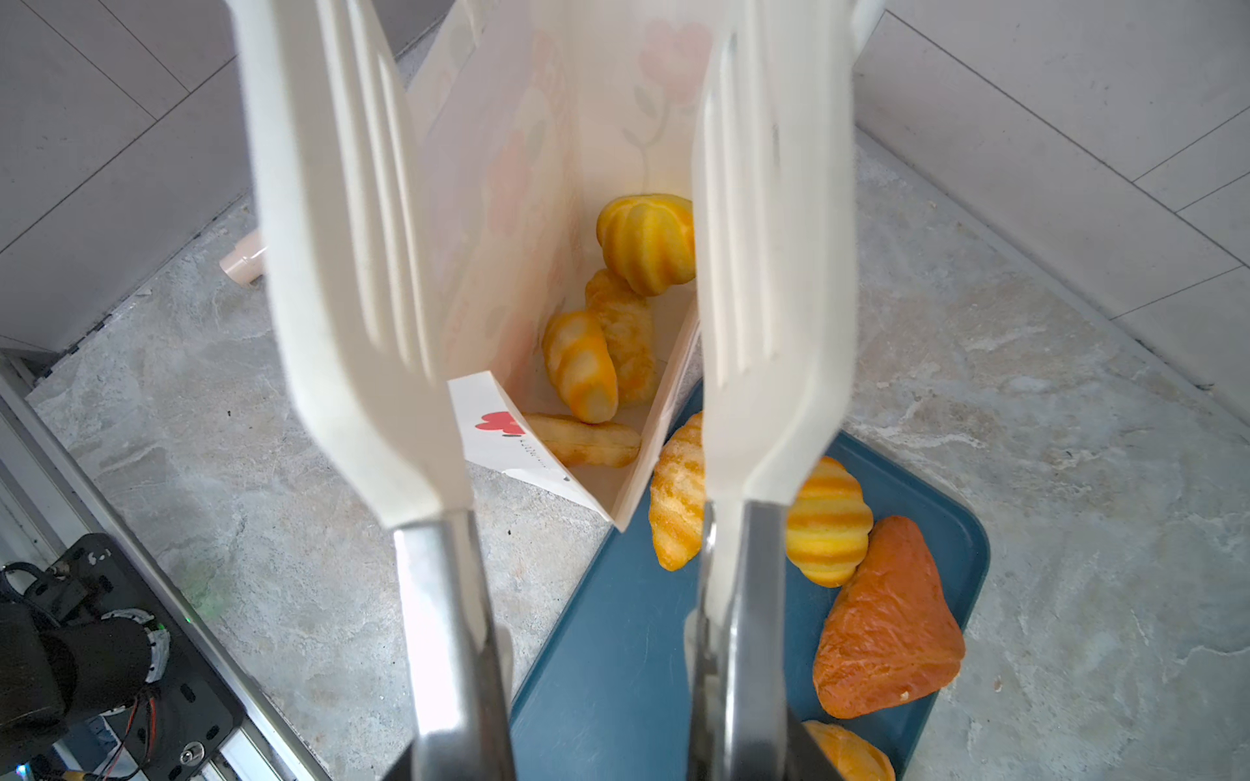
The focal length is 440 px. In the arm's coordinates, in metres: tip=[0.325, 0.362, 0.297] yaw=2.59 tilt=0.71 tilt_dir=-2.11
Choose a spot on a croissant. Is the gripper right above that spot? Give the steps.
Croissant: at (676, 493)
Going straight down, the gripper lands at: (602, 574)
Gap right in the picture ≈ 0.056 m
Gap up in the picture ≈ 0.057 m
Picture right, in the arm's axes = (cos(yaw), sin(yaw)) = (cos(2.59), sin(2.59)) = (-0.852, 0.524)
Picture up, in the arm's axes = (-sin(yaw), cos(yaw)) = (-0.524, -0.852)
Move = gap right × picture right + gap up × picture up = 0.056 × (-0.852, 0.524) + 0.057 × (-0.524, -0.852) = (-0.078, -0.019) m
Target = tip + move = (0.325, 0.362) + (-0.078, -0.019) = (0.247, 0.343) m
Length of the move = √((-0.078)² + (-0.019)²) = 0.080 m
Lined up (within 0.02 m)? 0.080 ≥ 0.02, so no
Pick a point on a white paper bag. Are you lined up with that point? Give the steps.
White paper bag: at (513, 202)
Going straight down, the gripper lands at: (602, 574)
Gap right in the picture ≈ -0.045 m
Gap up in the picture ≈ 0.185 m
Picture right, in the arm's axes = (cos(yaw), sin(yaw)) = (cos(2.59), sin(2.59)) = (-0.852, 0.524)
Picture up, in the arm's axes = (-sin(yaw), cos(yaw)) = (-0.524, -0.852)
Move = gap right × picture right + gap up × picture up = -0.045 × (-0.852, 0.524) + 0.185 × (-0.524, -0.852) = (-0.059, -0.181) m
Target = tip + move = (0.325, 0.362) + (-0.059, -0.181) = (0.266, 0.181) m
Length of the move = √((-0.059)² + (-0.181)²) = 0.190 m
Lined up (within 0.02 m)? 0.190 ≥ 0.02, so no
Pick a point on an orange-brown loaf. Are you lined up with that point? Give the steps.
Orange-brown loaf: at (886, 623)
Going straight down, the gripper lands at: (602, 574)
Gap right in the picture ≈ 0.200 m
Gap up in the picture ≈ -0.029 m
Picture right, in the arm's axes = (cos(yaw), sin(yaw)) = (cos(2.59), sin(2.59)) = (-0.852, 0.524)
Picture up, in the arm's axes = (-sin(yaw), cos(yaw)) = (-0.524, -0.852)
Move = gap right × picture right + gap up × picture up = 0.200 × (-0.852, 0.524) + (-0.029) × (-0.524, -0.852) = (-0.155, 0.130) m
Target = tip + move = (0.325, 0.362) + (-0.155, 0.130) = (0.170, 0.492) m
Length of the move = √((-0.155)² + 0.130²) = 0.202 m
Lined up (within 0.02 m)? 0.202 ≥ 0.02, so no
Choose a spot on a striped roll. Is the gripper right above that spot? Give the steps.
Striped roll: at (828, 520)
Going straight down, the gripper lands at: (602, 574)
Gap right in the picture ≈ 0.164 m
Gap up in the picture ≈ 0.036 m
Picture right, in the arm's axes = (cos(yaw), sin(yaw)) = (cos(2.59), sin(2.59)) = (-0.852, 0.524)
Picture up, in the arm's axes = (-sin(yaw), cos(yaw)) = (-0.524, -0.852)
Move = gap right × picture right + gap up × picture up = 0.164 × (-0.852, 0.524) + 0.036 × (-0.524, -0.852) = (-0.159, 0.055) m
Target = tip + move = (0.325, 0.362) + (-0.159, 0.055) = (0.166, 0.417) m
Length of the move = √((-0.159)² + 0.055²) = 0.168 m
Lined up (within 0.02 m)? 0.168 ≥ 0.02, so no
